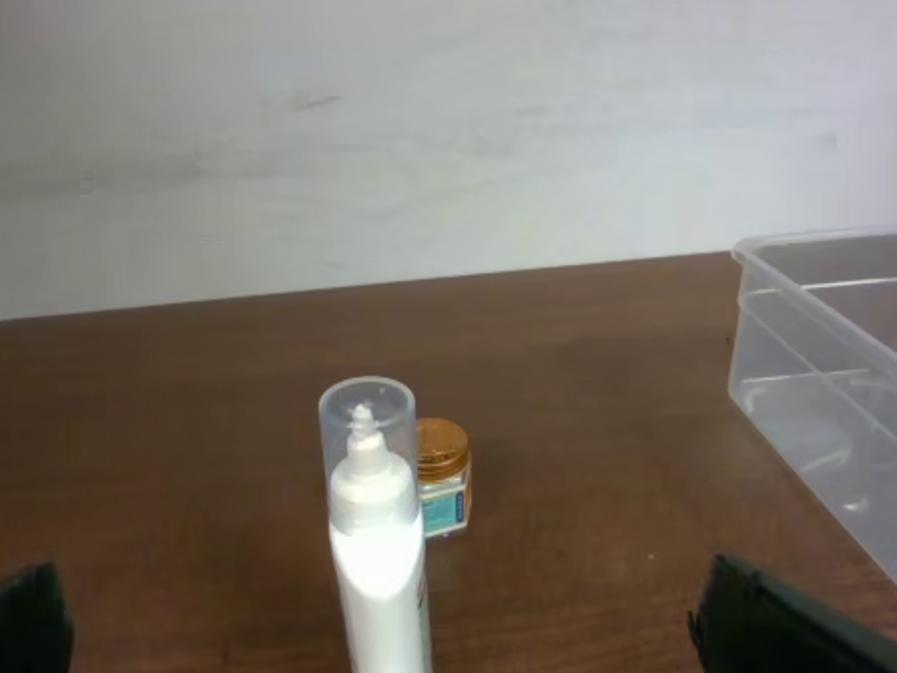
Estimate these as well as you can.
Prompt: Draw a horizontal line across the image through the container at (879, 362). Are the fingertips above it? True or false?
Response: False.

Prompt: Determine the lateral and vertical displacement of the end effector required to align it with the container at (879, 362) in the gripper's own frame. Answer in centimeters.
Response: Move 20.8 cm right and 4.8 cm down.

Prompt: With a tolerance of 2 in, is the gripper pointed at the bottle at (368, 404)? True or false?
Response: True

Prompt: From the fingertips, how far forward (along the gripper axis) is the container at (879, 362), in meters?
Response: Roughly 0.175 m.

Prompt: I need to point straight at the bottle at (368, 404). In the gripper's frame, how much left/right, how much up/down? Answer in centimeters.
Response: The alignment correction needed for the bottle at (368, 404) in the gripper frame is 0.5 cm left and 2.3 cm down.

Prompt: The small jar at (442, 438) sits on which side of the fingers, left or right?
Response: Confirmed: right.

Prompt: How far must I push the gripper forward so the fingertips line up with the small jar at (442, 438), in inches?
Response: 7.8 in forward.

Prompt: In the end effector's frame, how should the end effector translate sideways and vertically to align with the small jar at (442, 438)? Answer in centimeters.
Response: The gripper should go 2.6 cm right and 10.1 cm down.

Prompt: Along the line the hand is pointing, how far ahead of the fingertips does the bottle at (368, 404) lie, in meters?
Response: 0.096 m forward.

